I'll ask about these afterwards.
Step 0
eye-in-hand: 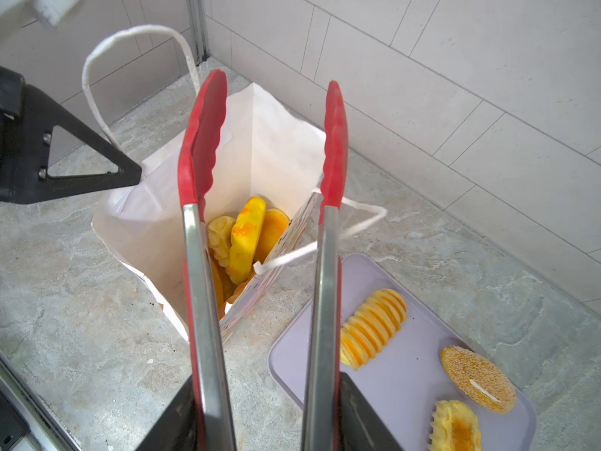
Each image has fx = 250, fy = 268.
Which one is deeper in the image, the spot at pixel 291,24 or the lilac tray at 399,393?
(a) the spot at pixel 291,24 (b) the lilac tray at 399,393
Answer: a
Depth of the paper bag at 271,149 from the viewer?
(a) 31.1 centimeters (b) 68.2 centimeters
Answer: a
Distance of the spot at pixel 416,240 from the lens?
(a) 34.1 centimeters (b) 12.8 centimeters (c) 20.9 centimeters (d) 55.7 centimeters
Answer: d
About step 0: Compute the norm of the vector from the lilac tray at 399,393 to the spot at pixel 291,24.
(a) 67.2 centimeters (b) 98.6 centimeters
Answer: a
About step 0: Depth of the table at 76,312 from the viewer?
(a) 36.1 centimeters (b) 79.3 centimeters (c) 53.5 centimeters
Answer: a
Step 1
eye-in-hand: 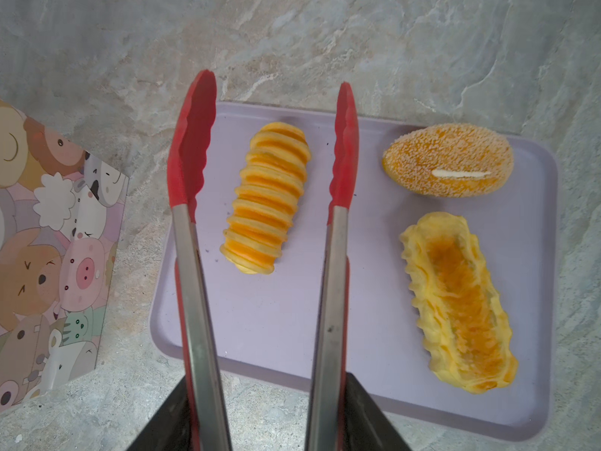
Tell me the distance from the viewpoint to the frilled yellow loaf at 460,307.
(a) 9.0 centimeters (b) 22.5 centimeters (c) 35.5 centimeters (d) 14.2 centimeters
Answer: b
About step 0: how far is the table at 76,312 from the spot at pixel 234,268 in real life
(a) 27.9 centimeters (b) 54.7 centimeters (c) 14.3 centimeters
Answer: a
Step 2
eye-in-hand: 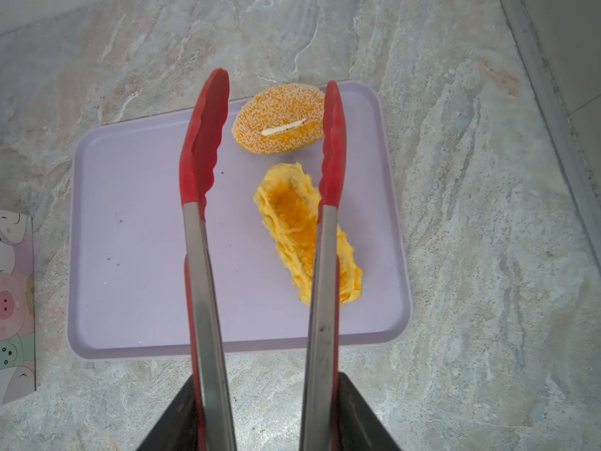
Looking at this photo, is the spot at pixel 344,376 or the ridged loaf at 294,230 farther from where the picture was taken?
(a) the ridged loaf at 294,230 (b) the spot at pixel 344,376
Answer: a
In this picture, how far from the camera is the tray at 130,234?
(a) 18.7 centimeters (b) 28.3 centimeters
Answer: b
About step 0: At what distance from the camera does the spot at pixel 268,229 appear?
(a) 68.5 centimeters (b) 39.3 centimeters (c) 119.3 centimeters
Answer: b
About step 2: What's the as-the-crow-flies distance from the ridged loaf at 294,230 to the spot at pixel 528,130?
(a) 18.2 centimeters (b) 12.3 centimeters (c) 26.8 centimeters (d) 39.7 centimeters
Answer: c
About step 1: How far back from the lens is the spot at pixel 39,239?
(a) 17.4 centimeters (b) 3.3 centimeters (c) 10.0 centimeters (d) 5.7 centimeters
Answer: a
